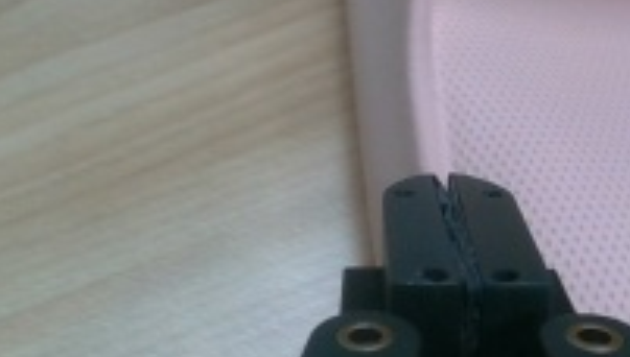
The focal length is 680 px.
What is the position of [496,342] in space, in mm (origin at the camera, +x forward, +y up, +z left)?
(81, -20, -23)

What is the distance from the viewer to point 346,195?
15.1cm

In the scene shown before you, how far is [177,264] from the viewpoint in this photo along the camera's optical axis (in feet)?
0.454

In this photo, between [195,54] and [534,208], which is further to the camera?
[195,54]

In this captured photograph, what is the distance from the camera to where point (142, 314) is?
0.132m

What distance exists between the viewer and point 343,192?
0.495 ft

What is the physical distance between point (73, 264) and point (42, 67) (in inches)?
1.94

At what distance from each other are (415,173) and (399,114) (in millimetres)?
17

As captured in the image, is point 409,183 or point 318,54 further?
point 318,54

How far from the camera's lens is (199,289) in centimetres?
13.6

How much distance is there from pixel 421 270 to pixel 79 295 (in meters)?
0.076

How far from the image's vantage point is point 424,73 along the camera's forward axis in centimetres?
14.2

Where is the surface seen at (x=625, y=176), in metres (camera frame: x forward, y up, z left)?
(0.150, 0.001, -0.071)

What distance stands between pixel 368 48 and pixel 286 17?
0.083ft

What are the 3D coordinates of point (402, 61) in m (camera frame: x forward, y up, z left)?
(0.145, 0.024, -0.019)

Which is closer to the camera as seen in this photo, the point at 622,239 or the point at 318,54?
the point at 622,239

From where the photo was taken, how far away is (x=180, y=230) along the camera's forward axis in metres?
0.143

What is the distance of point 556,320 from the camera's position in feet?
0.254

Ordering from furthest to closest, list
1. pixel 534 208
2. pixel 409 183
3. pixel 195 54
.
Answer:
pixel 195 54 → pixel 534 208 → pixel 409 183

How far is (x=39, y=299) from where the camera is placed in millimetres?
132

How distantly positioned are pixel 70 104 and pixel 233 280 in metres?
0.054

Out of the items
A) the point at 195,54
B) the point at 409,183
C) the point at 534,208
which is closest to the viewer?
the point at 409,183
